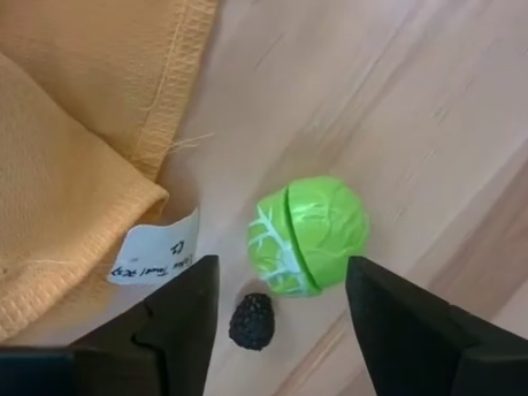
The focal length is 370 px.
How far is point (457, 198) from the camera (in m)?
0.177
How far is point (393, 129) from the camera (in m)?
0.168
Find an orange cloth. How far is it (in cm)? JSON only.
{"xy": [13, 150], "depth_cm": 12.7}
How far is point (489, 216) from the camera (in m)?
0.180
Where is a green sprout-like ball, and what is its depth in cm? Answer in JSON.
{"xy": [308, 235], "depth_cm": 14.1}
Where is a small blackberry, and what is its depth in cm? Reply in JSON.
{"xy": [253, 320], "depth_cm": 18.2}
